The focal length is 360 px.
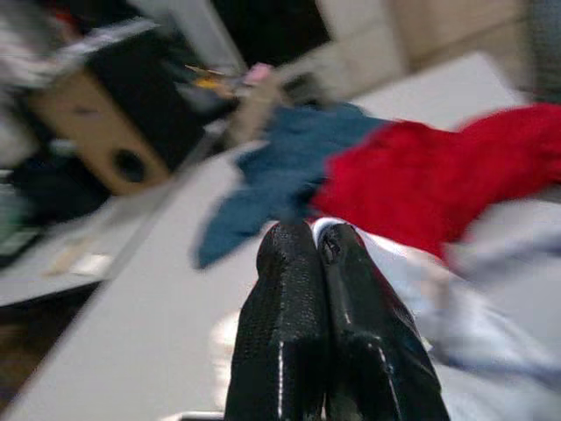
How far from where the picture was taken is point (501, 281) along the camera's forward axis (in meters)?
0.30

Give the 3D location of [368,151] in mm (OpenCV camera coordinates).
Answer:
(108, -77, 442)

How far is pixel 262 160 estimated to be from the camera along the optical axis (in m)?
0.62

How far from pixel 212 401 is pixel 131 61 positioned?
86.2 cm

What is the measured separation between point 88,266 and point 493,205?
764mm

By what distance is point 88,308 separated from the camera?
0.64 meters

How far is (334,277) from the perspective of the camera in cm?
7.0

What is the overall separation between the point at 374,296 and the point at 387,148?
0.38 metres

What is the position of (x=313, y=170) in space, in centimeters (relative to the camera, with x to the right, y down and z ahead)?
(4.6, -6.2, 51.6)

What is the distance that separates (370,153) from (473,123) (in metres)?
0.13

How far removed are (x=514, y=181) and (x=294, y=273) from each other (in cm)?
35.4

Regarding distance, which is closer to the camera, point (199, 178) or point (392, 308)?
point (392, 308)

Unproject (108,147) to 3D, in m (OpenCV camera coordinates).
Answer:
(-0.453, -0.173, 0.931)

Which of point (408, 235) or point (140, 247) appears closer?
point (408, 235)

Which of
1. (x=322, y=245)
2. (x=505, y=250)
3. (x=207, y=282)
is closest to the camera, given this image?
(x=322, y=245)

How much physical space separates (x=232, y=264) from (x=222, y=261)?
26 mm

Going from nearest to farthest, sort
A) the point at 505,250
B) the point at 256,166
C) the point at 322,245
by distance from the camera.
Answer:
the point at 322,245 < the point at 505,250 < the point at 256,166

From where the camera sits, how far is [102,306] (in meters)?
0.62

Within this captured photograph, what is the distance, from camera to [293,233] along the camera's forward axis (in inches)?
3.29

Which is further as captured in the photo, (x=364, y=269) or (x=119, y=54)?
(x=119, y=54)

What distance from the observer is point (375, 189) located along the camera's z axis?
0.38 meters

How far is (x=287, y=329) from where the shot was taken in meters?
0.06

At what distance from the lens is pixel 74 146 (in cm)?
95.6
